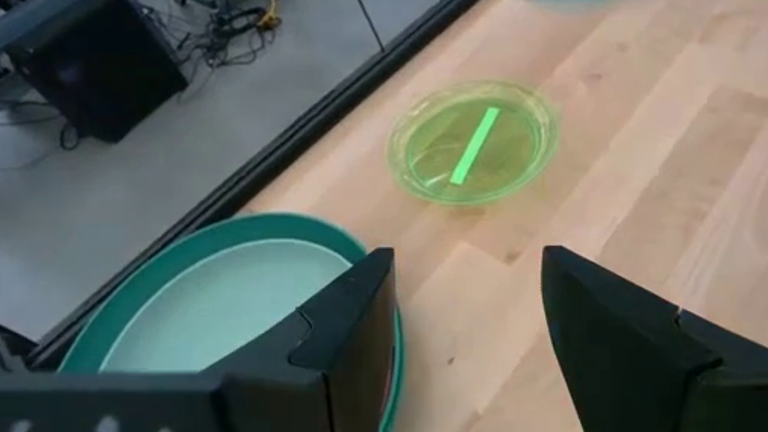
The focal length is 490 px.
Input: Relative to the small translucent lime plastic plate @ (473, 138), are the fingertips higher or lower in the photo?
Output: Lower.
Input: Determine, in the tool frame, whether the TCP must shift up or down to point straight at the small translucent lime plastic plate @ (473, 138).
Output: Down.
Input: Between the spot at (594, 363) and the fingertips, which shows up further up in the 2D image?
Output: The fingertips.
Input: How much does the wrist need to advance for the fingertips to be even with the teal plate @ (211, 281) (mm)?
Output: Approx. 247 mm.
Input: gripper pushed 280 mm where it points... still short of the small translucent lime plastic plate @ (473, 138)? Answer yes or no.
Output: Yes.
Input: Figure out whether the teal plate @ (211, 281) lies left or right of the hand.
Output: Left.
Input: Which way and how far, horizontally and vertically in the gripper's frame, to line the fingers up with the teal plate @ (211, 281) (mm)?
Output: Left by 178 mm, down by 150 mm.
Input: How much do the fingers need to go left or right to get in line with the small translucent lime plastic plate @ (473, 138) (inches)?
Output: Right by 1.6 in.
